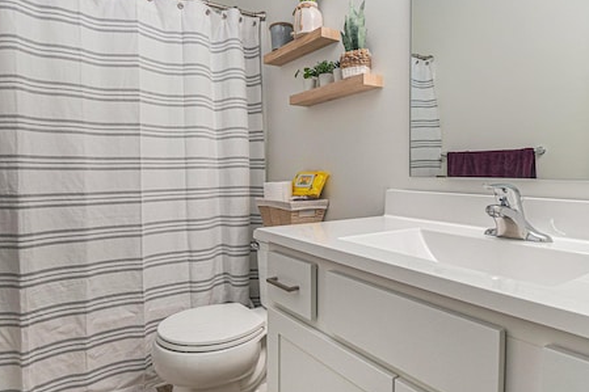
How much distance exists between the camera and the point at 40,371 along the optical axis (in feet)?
5.23

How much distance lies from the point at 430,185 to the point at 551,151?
0.37 m

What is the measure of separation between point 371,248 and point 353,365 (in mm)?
243

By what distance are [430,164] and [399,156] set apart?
0.14m

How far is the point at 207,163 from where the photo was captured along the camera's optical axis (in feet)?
6.43

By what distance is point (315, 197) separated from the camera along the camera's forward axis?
1702mm

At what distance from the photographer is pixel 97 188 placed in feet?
5.56

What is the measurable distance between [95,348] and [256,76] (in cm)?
160

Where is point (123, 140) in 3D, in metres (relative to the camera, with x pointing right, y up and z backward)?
(-0.81, 0.26, -1.75)

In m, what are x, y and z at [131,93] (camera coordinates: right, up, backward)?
(-0.78, 0.49, -1.76)

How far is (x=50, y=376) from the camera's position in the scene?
5.32 ft

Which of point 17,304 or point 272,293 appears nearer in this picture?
point 272,293

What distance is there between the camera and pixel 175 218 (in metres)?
1.90

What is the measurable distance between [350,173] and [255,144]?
0.73m

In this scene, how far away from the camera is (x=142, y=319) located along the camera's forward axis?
6.01 ft

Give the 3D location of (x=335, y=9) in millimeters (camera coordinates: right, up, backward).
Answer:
(175, 813, -1620)

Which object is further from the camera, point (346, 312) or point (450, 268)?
point (346, 312)

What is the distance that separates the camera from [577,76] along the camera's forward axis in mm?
934

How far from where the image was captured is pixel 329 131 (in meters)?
1.71

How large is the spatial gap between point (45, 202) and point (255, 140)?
1064 millimetres

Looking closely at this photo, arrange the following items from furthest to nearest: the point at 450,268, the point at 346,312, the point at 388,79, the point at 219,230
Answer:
the point at 219,230 > the point at 388,79 > the point at 346,312 > the point at 450,268

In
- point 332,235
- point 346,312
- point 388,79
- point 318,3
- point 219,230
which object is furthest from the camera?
point 219,230
